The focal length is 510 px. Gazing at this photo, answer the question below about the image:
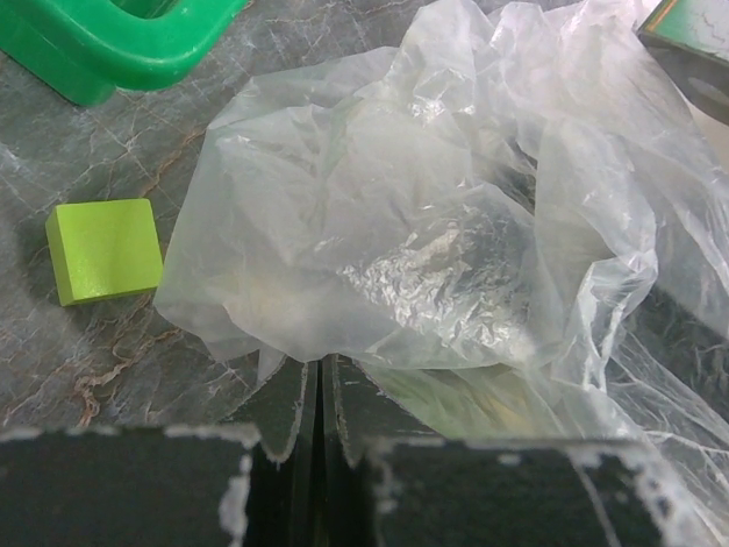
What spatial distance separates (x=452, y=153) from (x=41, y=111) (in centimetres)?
13.6

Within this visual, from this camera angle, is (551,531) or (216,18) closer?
(551,531)

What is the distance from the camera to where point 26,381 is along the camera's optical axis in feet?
0.43

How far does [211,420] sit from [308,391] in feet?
0.27

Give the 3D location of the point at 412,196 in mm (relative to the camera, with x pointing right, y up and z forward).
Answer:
(16, 27, 178)

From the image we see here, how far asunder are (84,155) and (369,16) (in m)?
0.15

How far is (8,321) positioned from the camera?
13.1cm

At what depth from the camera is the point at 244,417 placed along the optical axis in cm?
8.3

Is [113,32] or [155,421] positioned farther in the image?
[155,421]

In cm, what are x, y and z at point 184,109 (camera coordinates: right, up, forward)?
(-6.3, 5.7, 17.1)

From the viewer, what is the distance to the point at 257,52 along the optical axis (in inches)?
7.59

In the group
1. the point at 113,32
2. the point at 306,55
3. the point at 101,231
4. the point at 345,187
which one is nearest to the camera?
the point at 113,32

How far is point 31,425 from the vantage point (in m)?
0.13

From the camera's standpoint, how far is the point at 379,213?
0.17 meters

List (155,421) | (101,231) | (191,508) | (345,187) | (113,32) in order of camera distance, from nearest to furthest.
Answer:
(191,508) < (113,32) < (101,231) < (155,421) < (345,187)

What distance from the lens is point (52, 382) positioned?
0.14 m

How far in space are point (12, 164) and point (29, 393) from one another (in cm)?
6.5

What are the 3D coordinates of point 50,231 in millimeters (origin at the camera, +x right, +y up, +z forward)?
(-85, 12, 130)

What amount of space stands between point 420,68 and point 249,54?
6.6cm

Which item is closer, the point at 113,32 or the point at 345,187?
the point at 113,32

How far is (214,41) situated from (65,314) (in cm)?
8.8

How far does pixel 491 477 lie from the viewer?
32mm

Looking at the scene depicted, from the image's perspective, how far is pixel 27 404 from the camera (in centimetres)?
13.1
